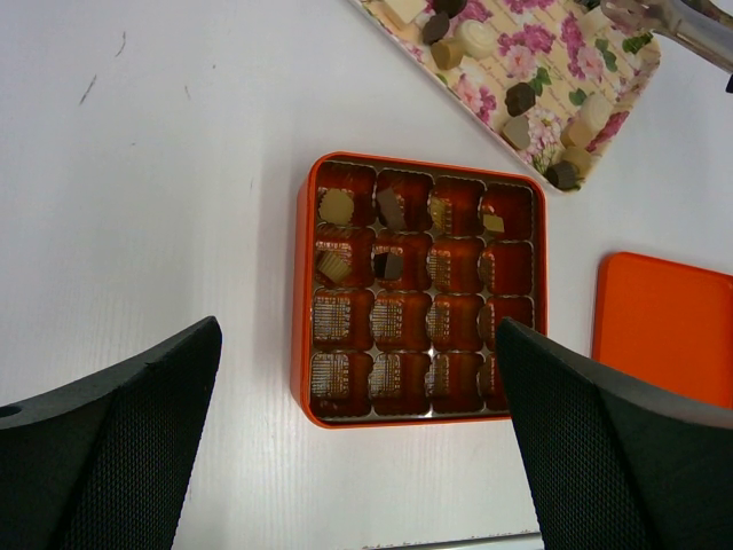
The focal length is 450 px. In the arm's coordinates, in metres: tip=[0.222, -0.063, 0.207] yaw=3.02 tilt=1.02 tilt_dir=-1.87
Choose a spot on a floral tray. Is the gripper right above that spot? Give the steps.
Floral tray: at (543, 50)
Spot straight below the gripper: (293, 331)
Gap right in the image ≈ 0.230 m
Gap up in the image ≈ 0.259 m
Image right, in the arm's axes = (cos(yaw), sin(yaw)) = (cos(3.02), sin(3.02)) = (-0.993, 0.121)
Image up, in the arm's axes = (-sin(yaw), cos(yaw)) = (-0.121, -0.993)
Move = gap right × image right + gap up × image up = 0.230 × (-0.993, 0.121) + 0.259 × (-0.121, -0.993) = (-0.260, -0.229) m
Goal = tip + move = (0.222, -0.063) + (-0.260, -0.229) = (-0.038, -0.292) m
Distance to move = √((-0.260)² + (-0.229)²) = 0.346 m
Lined up (within 0.02 m)? 0.346 ≥ 0.02, so no
